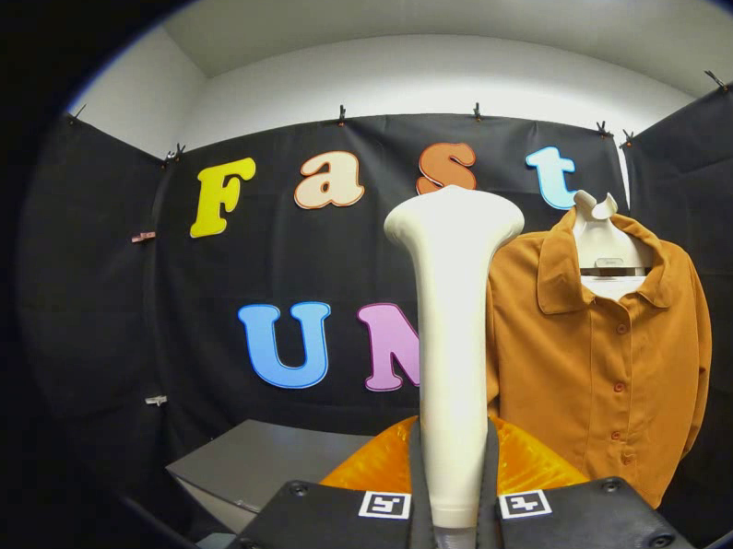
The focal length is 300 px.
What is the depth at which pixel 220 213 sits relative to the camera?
3.283ft

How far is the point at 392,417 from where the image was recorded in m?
0.858

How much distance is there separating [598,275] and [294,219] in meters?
0.880

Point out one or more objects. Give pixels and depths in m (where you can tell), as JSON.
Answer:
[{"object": "orange-brown buttoned shirt", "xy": [607, 358], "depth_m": 0.297}, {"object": "white mannequin hanger", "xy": [605, 239]}, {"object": "white garment steamer", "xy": [452, 331], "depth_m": 0.122}]

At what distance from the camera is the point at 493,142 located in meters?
0.945

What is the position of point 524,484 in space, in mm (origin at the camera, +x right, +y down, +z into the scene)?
(42, 76, 62)

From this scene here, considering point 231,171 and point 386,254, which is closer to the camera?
point 386,254

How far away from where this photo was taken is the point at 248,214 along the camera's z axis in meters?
0.990

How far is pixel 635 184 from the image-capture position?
2.692 ft

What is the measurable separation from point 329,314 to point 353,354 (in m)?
0.155

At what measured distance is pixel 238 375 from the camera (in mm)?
918

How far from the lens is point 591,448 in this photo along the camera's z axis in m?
0.277

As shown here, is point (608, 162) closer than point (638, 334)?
No

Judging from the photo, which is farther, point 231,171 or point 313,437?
point 231,171

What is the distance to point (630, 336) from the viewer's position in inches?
11.37

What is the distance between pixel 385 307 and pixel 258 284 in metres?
0.425

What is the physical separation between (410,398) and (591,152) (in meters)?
1.304

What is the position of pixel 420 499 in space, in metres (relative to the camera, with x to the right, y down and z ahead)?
(0.009, 0.074, 0.063)
